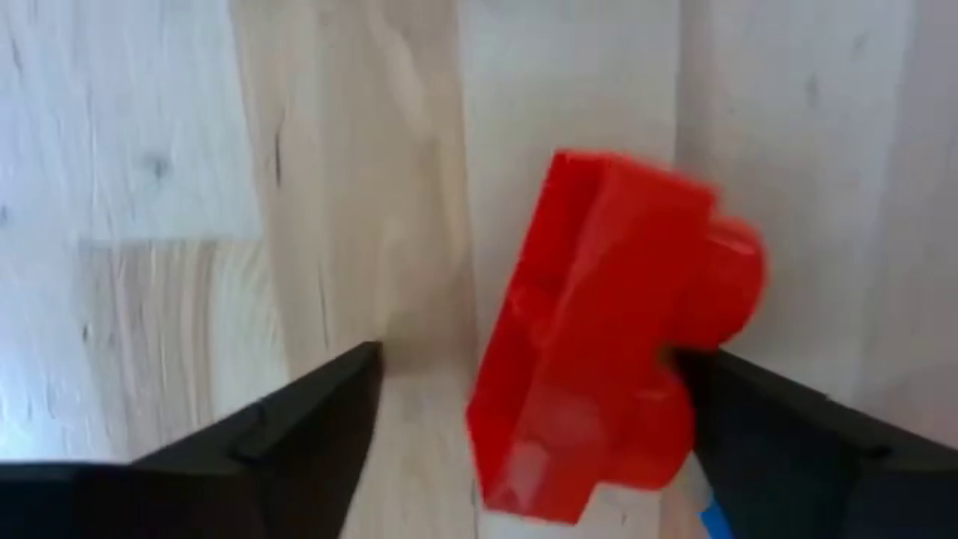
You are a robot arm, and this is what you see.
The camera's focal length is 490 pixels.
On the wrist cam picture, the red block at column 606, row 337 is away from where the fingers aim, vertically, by 19 mm up.
